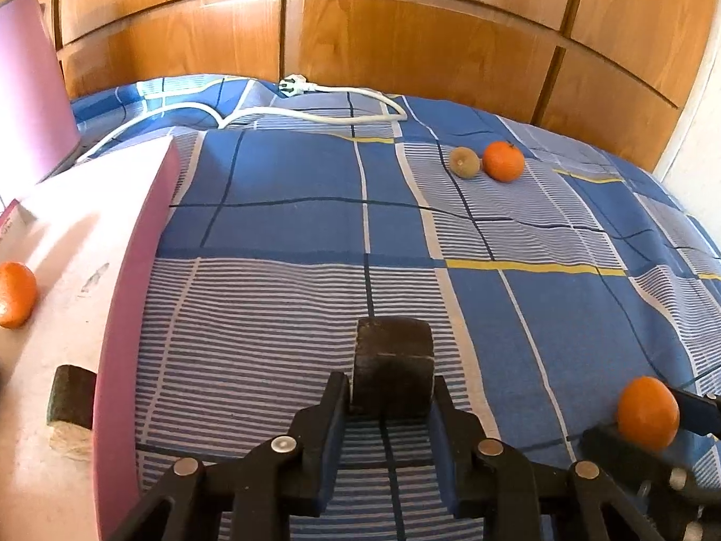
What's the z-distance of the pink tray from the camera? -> 11.9 centimetres
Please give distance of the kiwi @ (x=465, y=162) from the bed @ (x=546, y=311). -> 14.3 centimetres
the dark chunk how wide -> 2.6 centimetres
